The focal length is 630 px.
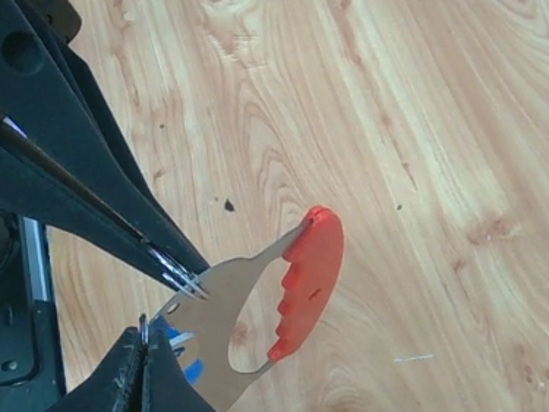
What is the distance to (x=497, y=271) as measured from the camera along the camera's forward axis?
1.326 feet

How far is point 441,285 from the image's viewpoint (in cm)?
40.2

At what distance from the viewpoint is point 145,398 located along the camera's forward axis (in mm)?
96

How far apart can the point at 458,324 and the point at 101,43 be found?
0.342 metres

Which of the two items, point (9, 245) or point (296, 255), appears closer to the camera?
point (296, 255)

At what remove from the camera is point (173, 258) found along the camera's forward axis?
16.5cm

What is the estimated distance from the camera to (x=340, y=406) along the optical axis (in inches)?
14.55

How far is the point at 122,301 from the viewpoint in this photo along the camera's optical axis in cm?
40.5

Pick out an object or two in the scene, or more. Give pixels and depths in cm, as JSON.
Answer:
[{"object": "red grip", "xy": [305, 286], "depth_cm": 22.8}]

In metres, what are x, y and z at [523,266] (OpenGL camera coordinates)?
(0.147, -0.037, -0.405)

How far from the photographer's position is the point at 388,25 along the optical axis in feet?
1.627

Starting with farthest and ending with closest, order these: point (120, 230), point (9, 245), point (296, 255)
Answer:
point (9, 245), point (296, 255), point (120, 230)

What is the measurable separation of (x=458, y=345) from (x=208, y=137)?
0.217 meters

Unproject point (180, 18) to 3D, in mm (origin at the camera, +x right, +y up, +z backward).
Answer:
(-77, 150, -514)

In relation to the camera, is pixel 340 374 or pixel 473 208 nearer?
pixel 340 374

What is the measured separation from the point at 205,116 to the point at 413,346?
0.217m

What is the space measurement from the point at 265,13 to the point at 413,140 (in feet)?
0.515

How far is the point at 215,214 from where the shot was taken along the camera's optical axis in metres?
0.432
